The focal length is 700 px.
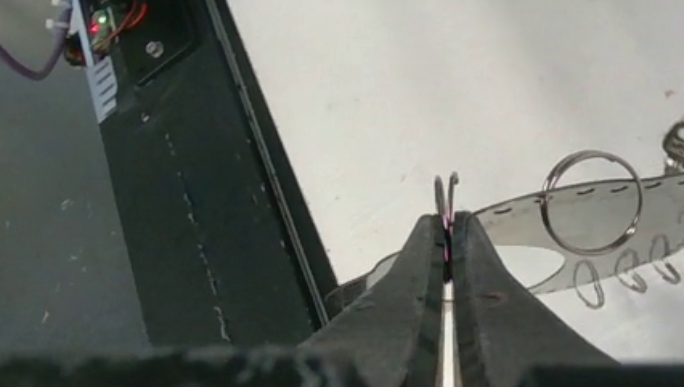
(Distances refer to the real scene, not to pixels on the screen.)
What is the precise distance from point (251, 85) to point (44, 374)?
50.7 cm

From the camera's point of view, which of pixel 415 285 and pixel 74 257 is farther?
pixel 74 257

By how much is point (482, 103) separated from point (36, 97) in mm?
432

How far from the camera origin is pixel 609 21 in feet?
1.270

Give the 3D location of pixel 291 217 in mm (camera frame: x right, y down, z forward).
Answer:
(-32, 16, 485)

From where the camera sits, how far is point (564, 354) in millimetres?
75

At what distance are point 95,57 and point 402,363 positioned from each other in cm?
61.1

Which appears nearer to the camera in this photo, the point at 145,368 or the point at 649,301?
the point at 145,368

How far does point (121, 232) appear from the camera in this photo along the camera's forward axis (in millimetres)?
569

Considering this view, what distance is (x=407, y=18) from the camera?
0.465 metres

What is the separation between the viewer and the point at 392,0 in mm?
474

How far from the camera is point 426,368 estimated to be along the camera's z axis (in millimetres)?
72

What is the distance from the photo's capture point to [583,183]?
0.378 metres

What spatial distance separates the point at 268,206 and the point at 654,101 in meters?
0.266

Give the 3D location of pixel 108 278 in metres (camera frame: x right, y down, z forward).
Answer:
(-0.173, 0.063, 0.565)

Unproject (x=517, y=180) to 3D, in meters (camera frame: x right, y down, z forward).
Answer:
(0.104, -0.007, 0.400)

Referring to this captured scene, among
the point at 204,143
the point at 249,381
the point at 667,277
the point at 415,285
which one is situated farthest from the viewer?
the point at 204,143

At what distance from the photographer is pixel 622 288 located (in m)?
0.356

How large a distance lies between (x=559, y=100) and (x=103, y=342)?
0.378m

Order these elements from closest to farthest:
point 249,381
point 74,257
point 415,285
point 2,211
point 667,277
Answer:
point 249,381, point 415,285, point 667,277, point 74,257, point 2,211

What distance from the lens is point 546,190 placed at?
35.3 centimetres

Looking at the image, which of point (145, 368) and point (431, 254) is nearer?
point (145, 368)

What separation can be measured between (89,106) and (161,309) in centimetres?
20.2
